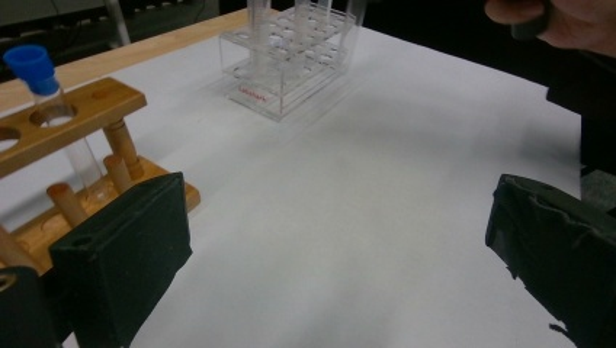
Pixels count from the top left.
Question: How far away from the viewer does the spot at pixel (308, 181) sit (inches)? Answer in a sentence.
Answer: Seen from the camera, the spot at pixel (308, 181) lies at a depth of 11.0 in.

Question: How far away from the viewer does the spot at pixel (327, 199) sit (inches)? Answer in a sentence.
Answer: Seen from the camera, the spot at pixel (327, 199) lies at a depth of 10.5 in.

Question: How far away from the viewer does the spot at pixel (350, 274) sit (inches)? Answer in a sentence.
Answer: Seen from the camera, the spot at pixel (350, 274) lies at a depth of 8.6 in.

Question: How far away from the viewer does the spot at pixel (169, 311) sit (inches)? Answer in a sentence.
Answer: Seen from the camera, the spot at pixel (169, 311) lies at a depth of 7.5 in.

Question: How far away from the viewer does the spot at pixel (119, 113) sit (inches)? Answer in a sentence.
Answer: Seen from the camera, the spot at pixel (119, 113) lies at a depth of 7.5 in.

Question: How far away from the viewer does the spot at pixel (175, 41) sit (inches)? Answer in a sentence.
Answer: Seen from the camera, the spot at pixel (175, 41) lies at a depth of 19.6 in.

